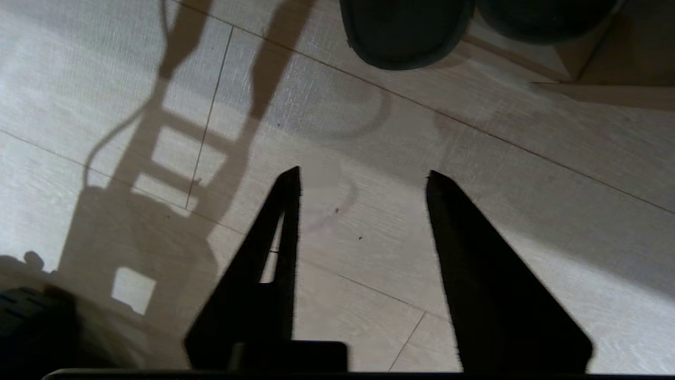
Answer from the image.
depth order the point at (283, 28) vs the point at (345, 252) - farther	The point at (345, 252)
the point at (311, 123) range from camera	32.8cm
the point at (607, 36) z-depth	19.9cm
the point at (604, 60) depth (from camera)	19.9cm
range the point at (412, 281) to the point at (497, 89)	20.8cm
